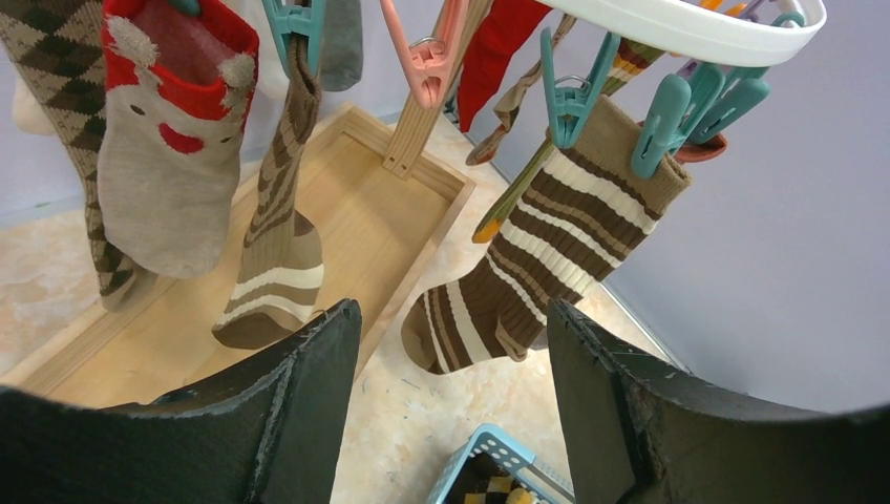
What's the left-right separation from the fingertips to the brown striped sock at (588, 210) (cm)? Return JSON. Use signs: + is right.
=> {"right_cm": 7.9}
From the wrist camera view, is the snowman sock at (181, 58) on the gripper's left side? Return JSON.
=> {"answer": true}
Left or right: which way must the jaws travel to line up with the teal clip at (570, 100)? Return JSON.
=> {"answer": "right"}
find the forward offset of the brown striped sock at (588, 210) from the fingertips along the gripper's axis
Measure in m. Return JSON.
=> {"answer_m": 0.107}
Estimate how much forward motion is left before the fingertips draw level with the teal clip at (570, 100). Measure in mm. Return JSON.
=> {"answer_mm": 110}
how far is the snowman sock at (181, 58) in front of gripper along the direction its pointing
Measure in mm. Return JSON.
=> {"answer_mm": 105}
